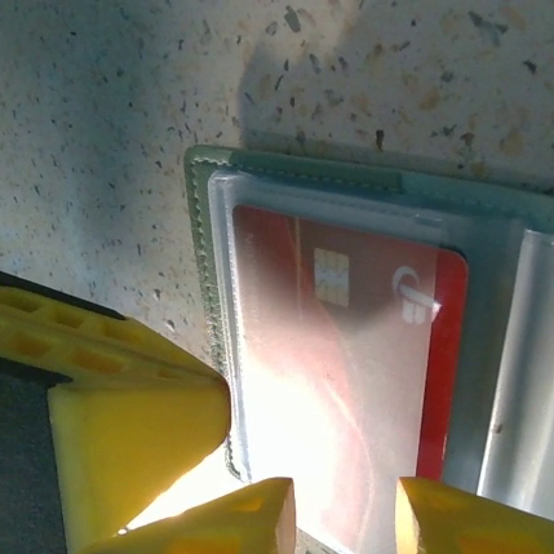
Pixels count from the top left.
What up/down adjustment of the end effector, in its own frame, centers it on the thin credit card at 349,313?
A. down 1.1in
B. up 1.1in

B. up 1.1in

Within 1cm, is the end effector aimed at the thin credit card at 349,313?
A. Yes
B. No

B. No

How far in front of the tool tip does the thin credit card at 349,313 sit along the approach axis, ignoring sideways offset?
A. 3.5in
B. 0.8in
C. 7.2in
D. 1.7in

B. 0.8in

